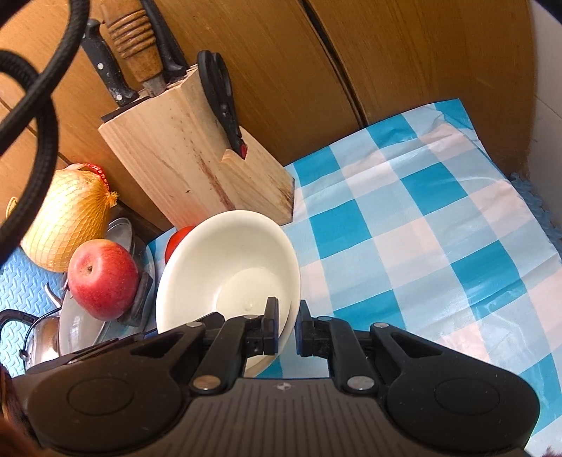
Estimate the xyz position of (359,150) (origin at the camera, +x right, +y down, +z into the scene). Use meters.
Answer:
(0.099, -0.123, 0.316)

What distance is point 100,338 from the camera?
0.25 metres

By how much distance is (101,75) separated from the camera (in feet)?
0.56

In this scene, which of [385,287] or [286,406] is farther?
[385,287]

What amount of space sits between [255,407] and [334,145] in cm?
34.4

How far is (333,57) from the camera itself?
24.9cm

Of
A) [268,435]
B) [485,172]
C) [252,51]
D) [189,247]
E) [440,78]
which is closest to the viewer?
[268,435]

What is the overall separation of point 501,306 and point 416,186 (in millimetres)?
153

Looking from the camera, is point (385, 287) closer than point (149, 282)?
Yes

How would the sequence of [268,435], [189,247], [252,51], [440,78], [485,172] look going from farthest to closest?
[440,78] → [252,51] → [485,172] → [189,247] → [268,435]

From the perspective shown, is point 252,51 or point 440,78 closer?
point 252,51

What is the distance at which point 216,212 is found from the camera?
0.998ft

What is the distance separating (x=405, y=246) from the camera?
0.23 m

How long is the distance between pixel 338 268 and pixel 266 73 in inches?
9.22

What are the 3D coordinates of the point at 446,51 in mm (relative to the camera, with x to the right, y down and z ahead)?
(217, -256, 223)

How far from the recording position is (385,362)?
0.237 ft

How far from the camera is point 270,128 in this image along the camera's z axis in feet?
1.05

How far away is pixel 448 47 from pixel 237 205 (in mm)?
354

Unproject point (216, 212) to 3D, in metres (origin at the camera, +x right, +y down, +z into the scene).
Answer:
(-0.080, -0.039, 0.304)

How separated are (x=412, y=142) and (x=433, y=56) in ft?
0.43

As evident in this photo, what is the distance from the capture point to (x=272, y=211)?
0.30m

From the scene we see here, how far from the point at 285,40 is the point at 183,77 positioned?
0.425 feet

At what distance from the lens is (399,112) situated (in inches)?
12.06
